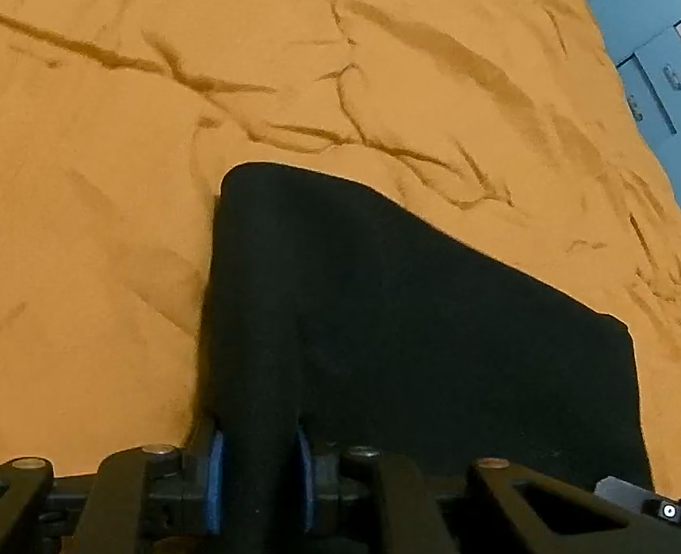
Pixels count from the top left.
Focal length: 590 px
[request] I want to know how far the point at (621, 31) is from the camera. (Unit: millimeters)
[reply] 1883 millimeters.
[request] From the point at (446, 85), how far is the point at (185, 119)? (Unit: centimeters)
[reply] 17.4 centimeters.
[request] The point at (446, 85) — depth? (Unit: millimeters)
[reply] 319 millimeters.
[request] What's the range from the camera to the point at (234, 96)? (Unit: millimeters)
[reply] 218 millimeters.
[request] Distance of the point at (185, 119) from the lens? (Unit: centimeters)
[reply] 20.0 centimeters.
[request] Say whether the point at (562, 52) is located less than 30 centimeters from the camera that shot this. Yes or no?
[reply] No.
